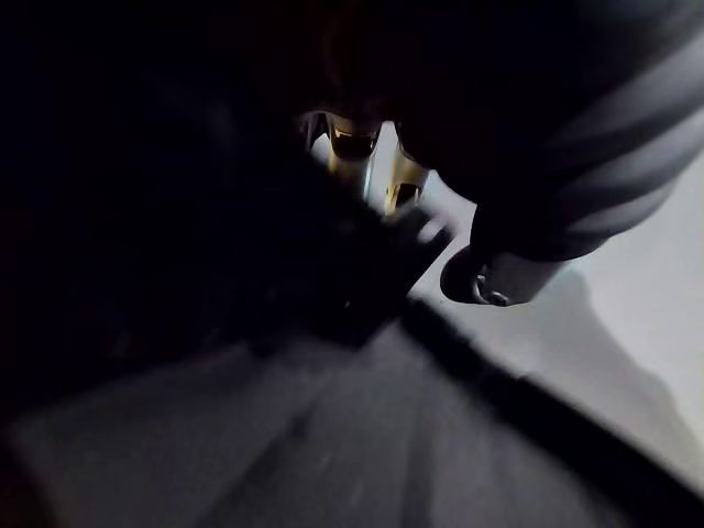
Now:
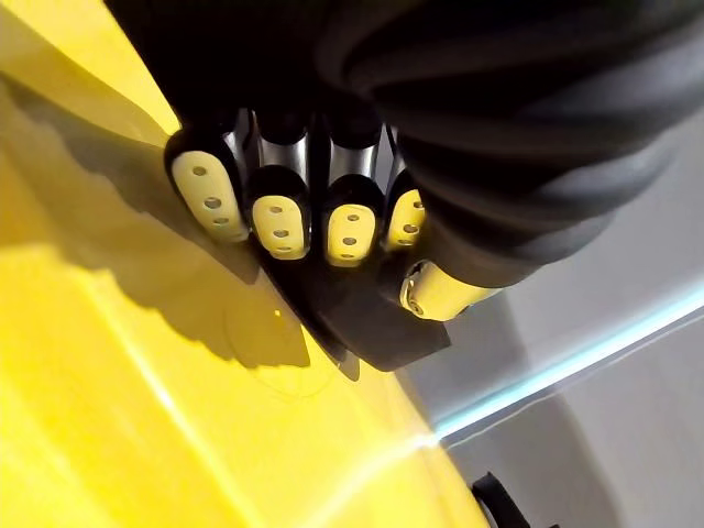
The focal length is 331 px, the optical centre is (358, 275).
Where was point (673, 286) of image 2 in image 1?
out of view
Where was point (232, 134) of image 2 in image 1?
moved
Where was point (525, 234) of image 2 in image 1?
on the gripper
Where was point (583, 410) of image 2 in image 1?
out of view
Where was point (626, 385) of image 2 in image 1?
out of view
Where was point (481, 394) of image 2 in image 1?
out of view
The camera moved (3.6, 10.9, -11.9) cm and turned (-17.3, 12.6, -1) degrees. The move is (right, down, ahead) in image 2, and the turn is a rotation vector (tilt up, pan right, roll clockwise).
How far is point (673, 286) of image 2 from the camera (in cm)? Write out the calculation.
Match in image 1: out of view, so can't triangulate
Depth by eye ≈ 80.9 cm
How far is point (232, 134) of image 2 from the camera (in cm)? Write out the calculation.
Match in image 1: it moved, so can't triangulate
Depth by eye ≈ 8.0 cm
